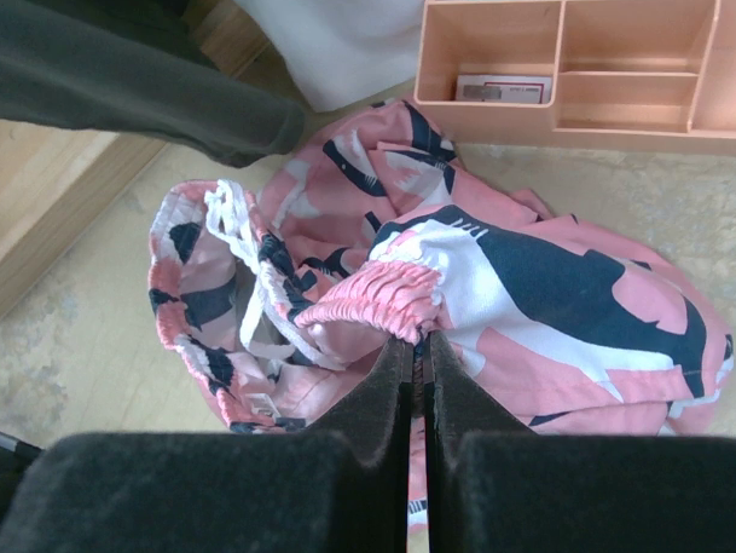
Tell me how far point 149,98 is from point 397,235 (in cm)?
19.6

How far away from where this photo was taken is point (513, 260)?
0.527 feet

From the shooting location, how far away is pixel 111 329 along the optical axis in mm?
523

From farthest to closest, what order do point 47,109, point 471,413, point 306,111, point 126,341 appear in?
point 126,341 > point 306,111 > point 47,109 > point 471,413

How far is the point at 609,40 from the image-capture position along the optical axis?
311 mm

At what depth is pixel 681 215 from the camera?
0.34 metres

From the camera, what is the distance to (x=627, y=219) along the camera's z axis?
35.1cm

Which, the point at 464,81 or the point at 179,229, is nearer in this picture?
the point at 179,229

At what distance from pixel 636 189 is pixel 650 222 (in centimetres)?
2.5

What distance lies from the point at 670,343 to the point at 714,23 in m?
0.19

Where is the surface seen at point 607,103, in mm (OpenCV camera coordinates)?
(165, -119, 346)

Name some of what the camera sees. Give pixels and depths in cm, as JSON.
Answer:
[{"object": "organizer", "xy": [676, 108], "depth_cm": 32.9}]

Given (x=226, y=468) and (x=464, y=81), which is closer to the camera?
(x=226, y=468)

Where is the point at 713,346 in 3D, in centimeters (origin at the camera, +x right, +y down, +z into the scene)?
(13.8, 2.8, 19.4)

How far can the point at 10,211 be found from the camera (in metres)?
0.57

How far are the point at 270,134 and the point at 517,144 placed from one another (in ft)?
0.58

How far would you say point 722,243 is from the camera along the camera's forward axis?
1.075ft

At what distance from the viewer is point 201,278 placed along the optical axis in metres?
0.26
